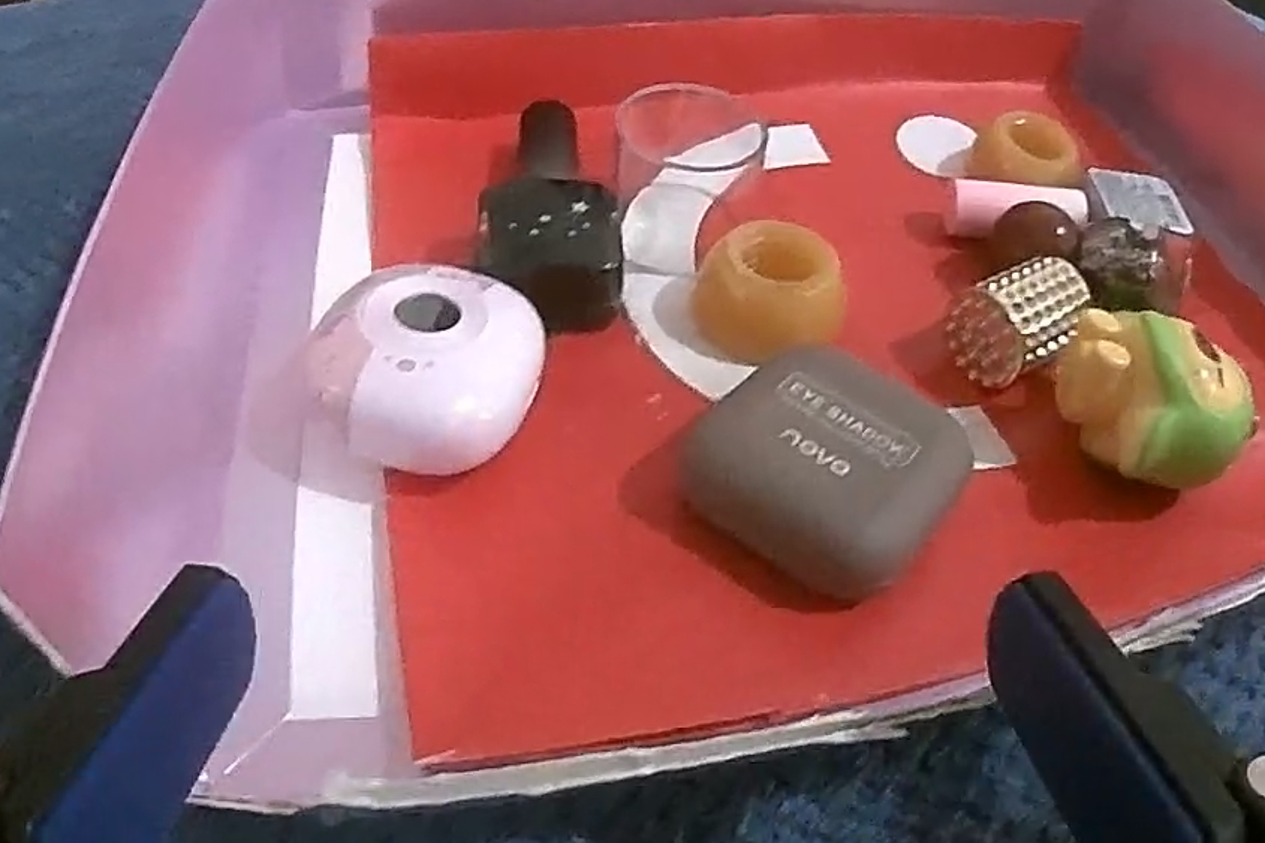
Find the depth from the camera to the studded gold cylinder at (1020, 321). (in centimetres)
19.6 cm
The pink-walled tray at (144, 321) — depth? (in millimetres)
145 mm
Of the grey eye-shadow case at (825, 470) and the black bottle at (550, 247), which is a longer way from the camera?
The black bottle
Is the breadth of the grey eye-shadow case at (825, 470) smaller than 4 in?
Yes
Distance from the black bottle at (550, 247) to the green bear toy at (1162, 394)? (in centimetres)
13.7 cm
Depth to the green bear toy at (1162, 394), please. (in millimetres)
167 mm
